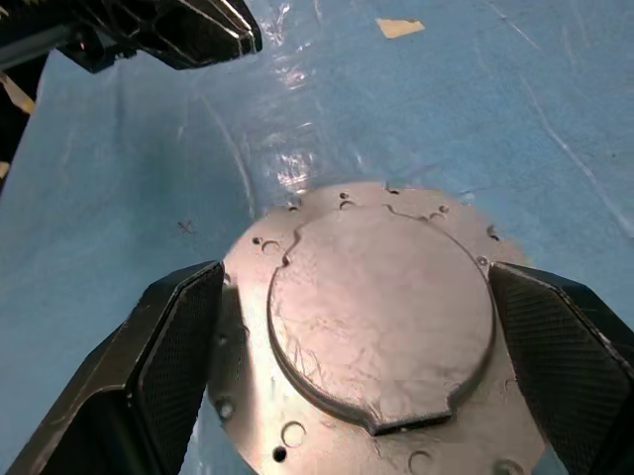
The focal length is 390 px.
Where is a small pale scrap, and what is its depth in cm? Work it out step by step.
Location: (392, 29)
Opposite edges: (380, 28), (424, 28)
Span in pixels = 424 - 380 = 44 px
True span: about 2.8 cm
Distance = focal length * true span / span in pixels = 390 * 2.8 / 44 = 24.8 cm
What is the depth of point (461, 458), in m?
0.076
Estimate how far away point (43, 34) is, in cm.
11.9
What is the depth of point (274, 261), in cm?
10.3
